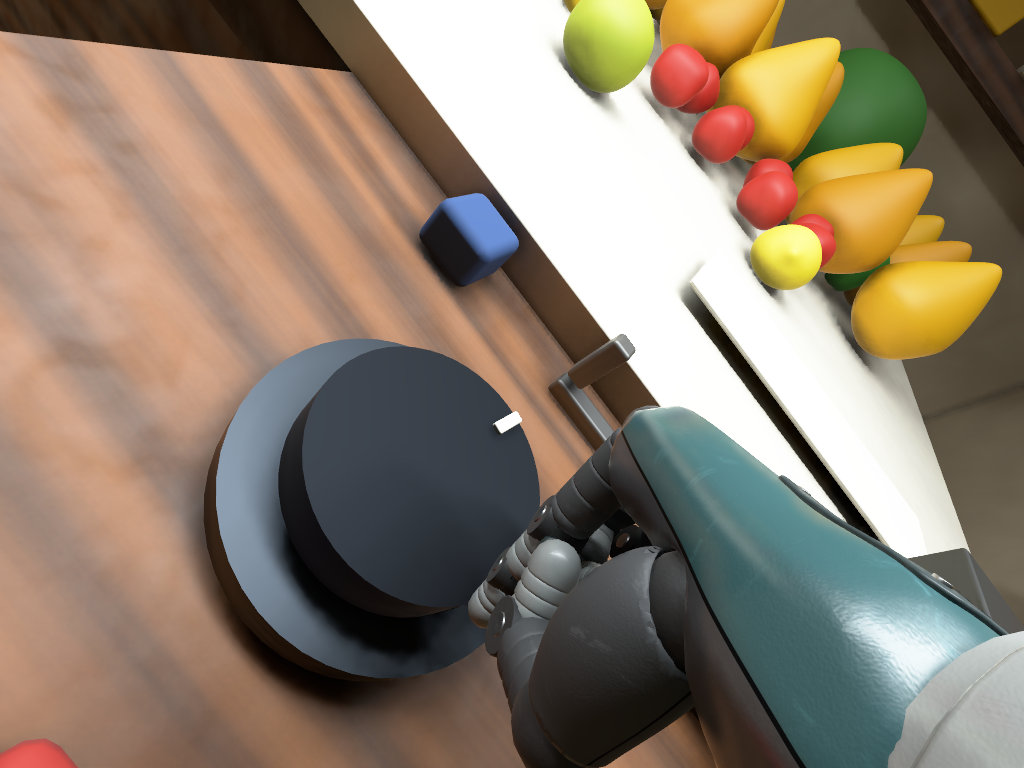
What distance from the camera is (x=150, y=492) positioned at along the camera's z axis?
17.1cm

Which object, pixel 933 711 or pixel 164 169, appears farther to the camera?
pixel 164 169

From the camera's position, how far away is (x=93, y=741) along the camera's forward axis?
136mm

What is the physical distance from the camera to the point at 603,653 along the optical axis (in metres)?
0.090

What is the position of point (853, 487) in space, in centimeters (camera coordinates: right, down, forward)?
(35.3, 10.7, 49.6)

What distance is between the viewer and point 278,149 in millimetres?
287

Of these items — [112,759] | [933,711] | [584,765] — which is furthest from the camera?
[112,759]

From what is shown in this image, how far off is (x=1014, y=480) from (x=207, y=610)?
293.1cm

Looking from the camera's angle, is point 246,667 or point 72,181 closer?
point 246,667

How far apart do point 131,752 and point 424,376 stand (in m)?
0.152

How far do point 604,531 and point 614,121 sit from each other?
0.631 m

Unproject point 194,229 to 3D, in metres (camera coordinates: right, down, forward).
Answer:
(-0.151, -0.073, 0.228)

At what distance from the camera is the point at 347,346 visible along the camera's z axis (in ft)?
0.750

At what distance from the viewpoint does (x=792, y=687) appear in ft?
0.205

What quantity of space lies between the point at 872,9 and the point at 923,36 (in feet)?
0.825

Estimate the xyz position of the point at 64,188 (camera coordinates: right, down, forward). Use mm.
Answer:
(-186, -81, 200)

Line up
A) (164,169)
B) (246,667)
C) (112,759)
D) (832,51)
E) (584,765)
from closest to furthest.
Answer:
1. (584,765)
2. (112,759)
3. (246,667)
4. (164,169)
5. (832,51)

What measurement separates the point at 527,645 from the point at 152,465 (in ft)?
0.488

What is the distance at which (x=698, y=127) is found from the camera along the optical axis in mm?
830

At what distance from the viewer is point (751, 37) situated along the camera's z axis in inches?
35.55

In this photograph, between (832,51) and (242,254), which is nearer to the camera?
(242,254)

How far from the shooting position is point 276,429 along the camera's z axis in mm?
189

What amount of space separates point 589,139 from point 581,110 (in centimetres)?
5.9
